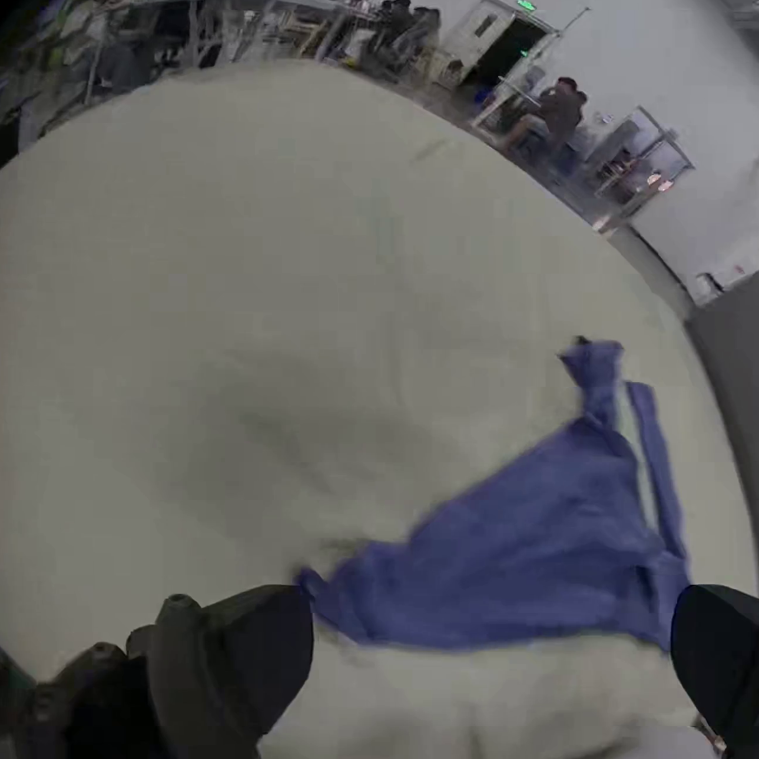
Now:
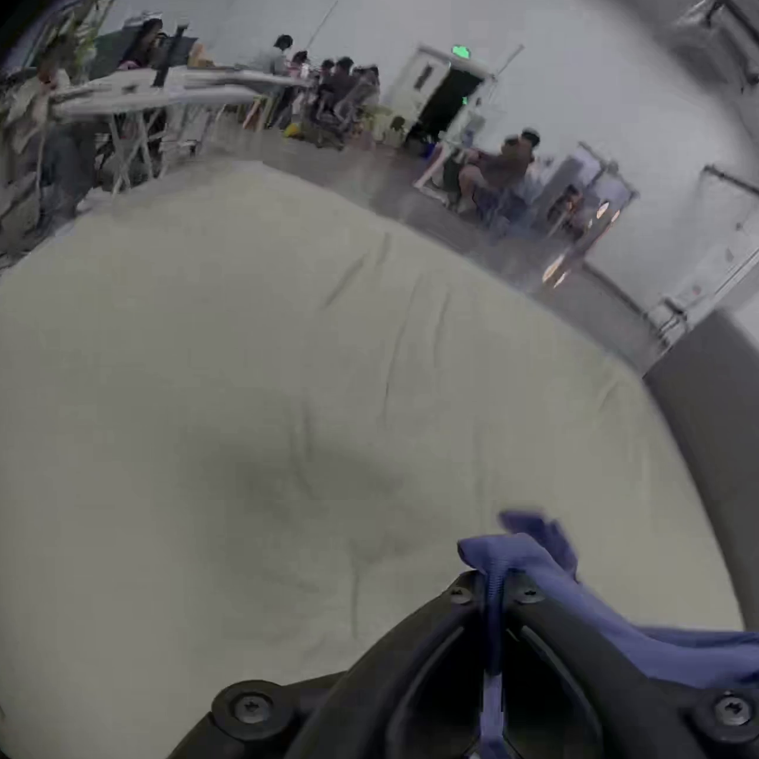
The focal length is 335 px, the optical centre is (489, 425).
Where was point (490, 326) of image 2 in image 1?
[550, 228]
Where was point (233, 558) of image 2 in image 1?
[299, 313]
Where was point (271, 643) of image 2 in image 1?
[319, 397]
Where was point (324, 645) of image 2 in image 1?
[378, 412]
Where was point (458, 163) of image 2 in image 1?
[516, 108]
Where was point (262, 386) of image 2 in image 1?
[350, 203]
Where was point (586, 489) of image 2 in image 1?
[631, 377]
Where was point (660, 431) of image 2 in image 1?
[695, 370]
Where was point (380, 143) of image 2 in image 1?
[436, 83]
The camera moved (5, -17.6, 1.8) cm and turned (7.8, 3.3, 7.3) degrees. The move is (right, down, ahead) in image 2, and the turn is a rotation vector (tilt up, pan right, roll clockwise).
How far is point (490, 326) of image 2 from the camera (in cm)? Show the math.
Match in image 1: (550, 228)
Lens distortion: too large to triangulate
Depth by eye ≈ 86.1 cm
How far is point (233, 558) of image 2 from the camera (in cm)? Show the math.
Match in image 1: (299, 313)
Lens distortion: too large to triangulate
Depth by eye ≈ 25.3 cm
